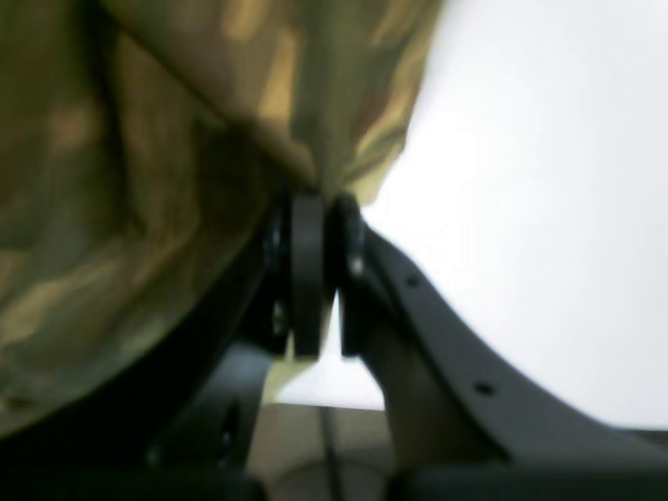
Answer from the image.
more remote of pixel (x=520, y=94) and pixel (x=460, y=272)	pixel (x=460, y=272)
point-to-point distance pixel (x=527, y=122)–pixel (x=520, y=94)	12mm
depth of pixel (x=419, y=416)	67mm
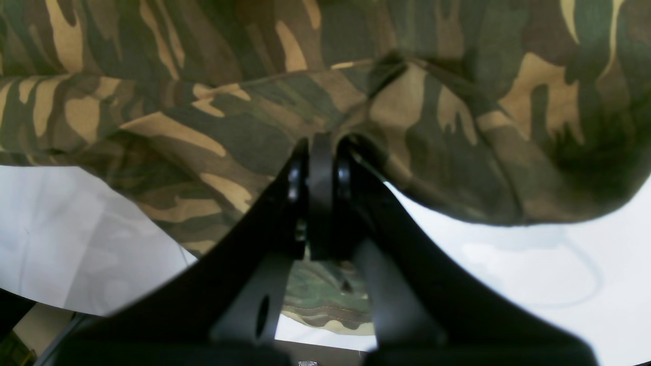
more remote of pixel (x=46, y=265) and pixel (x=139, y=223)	pixel (x=46, y=265)
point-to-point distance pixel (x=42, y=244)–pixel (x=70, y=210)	64mm
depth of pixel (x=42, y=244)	221mm
